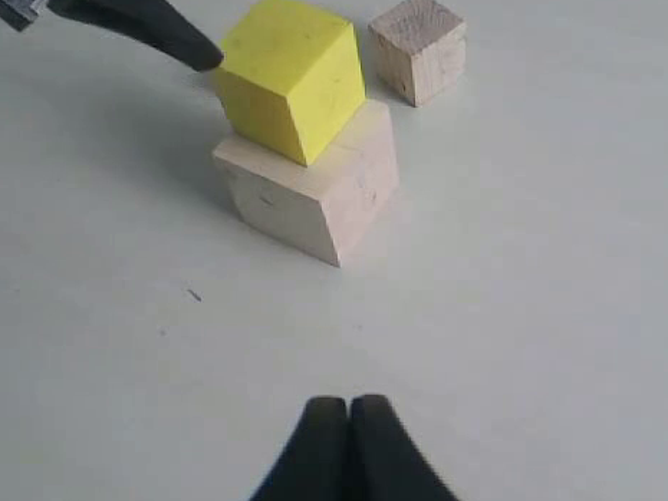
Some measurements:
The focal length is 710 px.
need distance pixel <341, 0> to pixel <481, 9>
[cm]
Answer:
11.9 centimetres
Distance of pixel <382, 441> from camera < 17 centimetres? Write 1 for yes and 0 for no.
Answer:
1
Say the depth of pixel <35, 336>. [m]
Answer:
0.480 metres
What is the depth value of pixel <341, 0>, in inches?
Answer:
23.7 inches
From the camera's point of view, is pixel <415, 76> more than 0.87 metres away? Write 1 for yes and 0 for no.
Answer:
0
